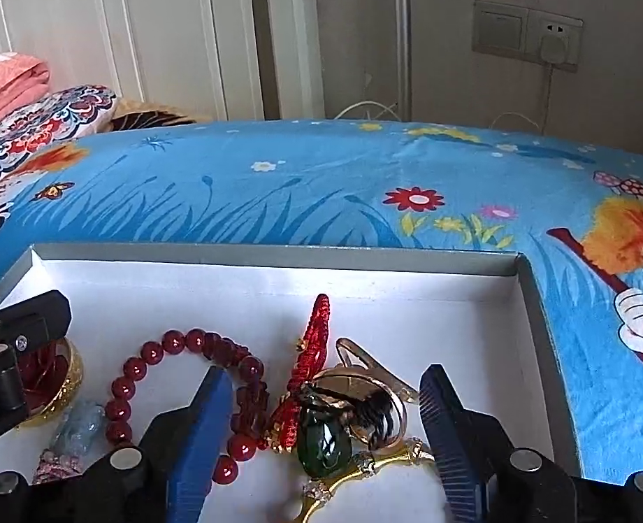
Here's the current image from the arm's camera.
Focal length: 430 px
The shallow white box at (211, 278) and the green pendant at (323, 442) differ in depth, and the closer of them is the green pendant.
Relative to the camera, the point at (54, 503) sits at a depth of 6.4 centimeters.
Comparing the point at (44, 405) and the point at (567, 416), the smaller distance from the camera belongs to the point at (567, 416).
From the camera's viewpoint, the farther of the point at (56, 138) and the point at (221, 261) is the point at (56, 138).
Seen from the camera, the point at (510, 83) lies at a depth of 60.8 centimeters.
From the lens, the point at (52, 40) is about 89.7 centimeters away.
